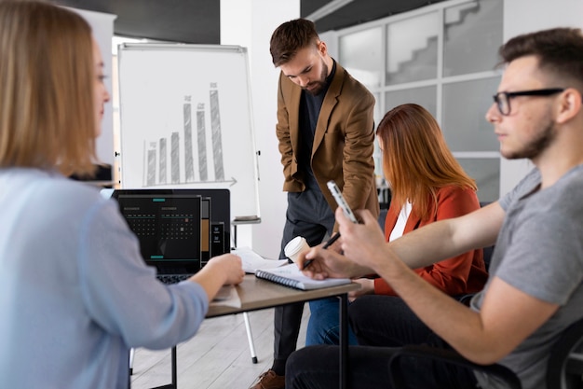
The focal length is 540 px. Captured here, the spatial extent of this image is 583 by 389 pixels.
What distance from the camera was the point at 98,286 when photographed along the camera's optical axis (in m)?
0.83

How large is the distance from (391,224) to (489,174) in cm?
520

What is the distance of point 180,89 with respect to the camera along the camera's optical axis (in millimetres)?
3193

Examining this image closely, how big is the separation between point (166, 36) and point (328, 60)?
251 inches

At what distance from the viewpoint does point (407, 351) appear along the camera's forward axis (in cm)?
111

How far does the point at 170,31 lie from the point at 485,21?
440cm

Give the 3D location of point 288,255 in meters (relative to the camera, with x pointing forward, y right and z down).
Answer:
(1.76, -0.01, 0.20)

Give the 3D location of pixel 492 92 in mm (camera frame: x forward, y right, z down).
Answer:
(6684, 2479, -1254)

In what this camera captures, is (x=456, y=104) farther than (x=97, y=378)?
Yes

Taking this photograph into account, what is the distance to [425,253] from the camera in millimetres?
1510

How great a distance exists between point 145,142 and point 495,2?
516 cm

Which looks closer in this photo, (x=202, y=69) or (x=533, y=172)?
(x=533, y=172)

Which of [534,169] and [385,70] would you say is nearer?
[534,169]

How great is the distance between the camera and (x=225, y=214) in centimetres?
196

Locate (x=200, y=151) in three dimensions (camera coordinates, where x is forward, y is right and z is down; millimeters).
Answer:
(3143, -527, -249)

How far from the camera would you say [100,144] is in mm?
4457

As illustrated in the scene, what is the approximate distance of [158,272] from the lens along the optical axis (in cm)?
171

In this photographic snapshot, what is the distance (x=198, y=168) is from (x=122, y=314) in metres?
2.32

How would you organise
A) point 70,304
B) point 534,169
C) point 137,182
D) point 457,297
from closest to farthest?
1. point 70,304
2. point 534,169
3. point 457,297
4. point 137,182

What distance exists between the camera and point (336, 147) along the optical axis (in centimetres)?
259

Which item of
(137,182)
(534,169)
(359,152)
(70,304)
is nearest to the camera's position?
(70,304)

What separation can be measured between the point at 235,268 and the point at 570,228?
755mm

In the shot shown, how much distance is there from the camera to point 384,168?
1970mm
